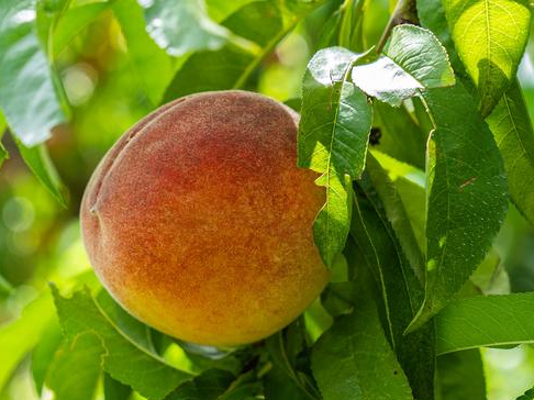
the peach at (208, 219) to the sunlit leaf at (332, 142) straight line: 5.1 cm.
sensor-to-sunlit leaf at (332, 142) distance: 38.2 cm.
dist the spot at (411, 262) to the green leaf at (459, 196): 3.1 cm.
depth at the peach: 41.6 cm.
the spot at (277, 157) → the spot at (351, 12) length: 7.4 cm.
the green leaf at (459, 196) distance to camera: 38.3 cm.
